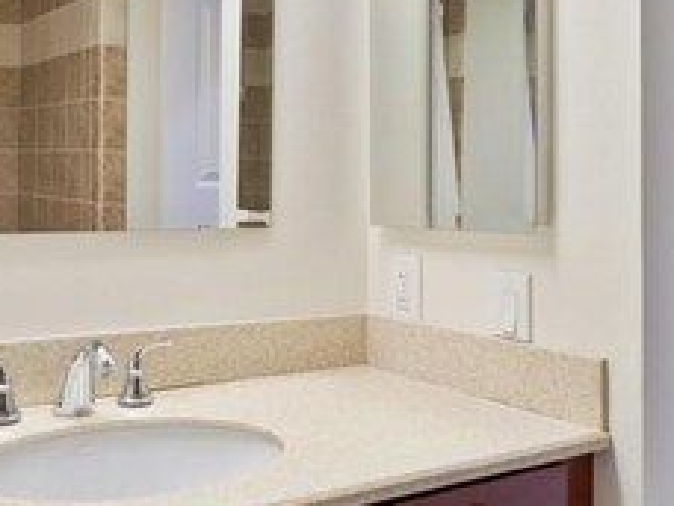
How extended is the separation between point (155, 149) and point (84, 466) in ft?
1.87

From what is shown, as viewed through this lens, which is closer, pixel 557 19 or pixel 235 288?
pixel 557 19

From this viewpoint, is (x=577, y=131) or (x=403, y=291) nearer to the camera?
(x=577, y=131)

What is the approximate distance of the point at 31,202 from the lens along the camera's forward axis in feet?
5.27

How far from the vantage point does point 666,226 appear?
145cm

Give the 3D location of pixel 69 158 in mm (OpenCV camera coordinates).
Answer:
(-469, -167, 1630)

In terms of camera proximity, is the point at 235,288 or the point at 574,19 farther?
the point at 235,288

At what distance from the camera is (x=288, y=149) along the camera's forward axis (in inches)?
73.8

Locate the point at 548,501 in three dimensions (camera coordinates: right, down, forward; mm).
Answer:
(312, 364, 1449)

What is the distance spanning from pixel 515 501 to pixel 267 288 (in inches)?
26.6

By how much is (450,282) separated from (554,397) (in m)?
0.32

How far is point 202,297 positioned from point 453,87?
0.61 metres

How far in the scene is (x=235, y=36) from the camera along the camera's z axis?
1.79m

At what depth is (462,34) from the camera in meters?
1.69

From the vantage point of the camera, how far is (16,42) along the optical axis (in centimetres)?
157

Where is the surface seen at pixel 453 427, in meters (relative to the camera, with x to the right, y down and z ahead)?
(0.18, 0.27, 1.51)

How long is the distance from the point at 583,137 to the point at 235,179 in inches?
26.2

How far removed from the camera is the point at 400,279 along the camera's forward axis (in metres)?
1.89

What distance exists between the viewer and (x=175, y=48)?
68.1 inches

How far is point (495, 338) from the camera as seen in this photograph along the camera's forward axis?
1.67m

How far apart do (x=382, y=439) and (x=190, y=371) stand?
472mm
